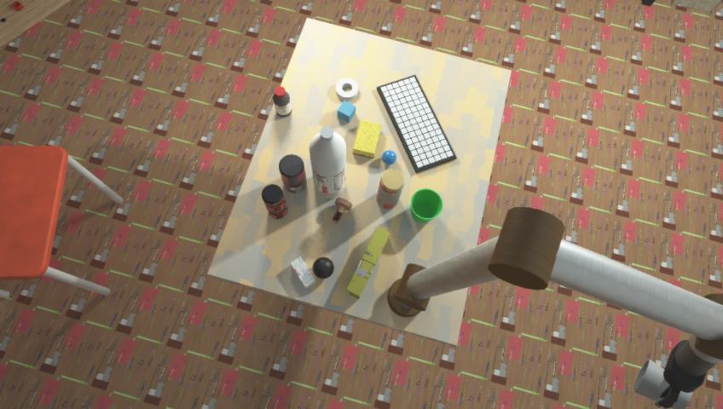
Question: I want to know how far the can at pixel (292, 173) is from the camera.
Answer: The scene depth at the can at pixel (292, 173) is 1.23 metres.

Question: How far off is the spot at (294, 163) from whoever took this picture?
Answer: From where the picture was taken, the spot at (294, 163) is about 1.24 metres away.

Question: Depth of the spot at (575, 5) from the viewer?
Answer: The camera is separated from the spot at (575, 5) by 2.45 metres.

Question: Straight-line distance, the can at pixel (292, 173) to the ball at pixel (389, 157)?
Answer: The can at pixel (292, 173) and the ball at pixel (389, 157) sit about 0.29 metres from each other.

Question: If you measured straight from the bottle at pixel (282, 102) to the spot at (575, 5) with a ruler, what would you get?
Answer: The distance of the bottle at pixel (282, 102) from the spot at (575, 5) is about 1.87 metres.

